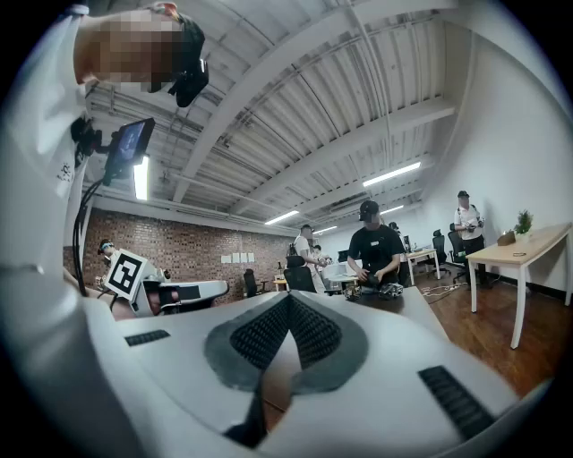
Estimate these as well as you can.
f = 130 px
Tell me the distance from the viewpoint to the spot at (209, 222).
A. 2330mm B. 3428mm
B

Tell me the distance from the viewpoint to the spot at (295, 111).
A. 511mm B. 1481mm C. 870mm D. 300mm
B

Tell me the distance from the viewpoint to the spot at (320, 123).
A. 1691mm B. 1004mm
A

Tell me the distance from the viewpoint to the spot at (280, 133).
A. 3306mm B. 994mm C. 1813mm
C

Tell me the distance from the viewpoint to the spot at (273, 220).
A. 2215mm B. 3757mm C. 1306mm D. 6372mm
B

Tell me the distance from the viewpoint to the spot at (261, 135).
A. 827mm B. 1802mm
B

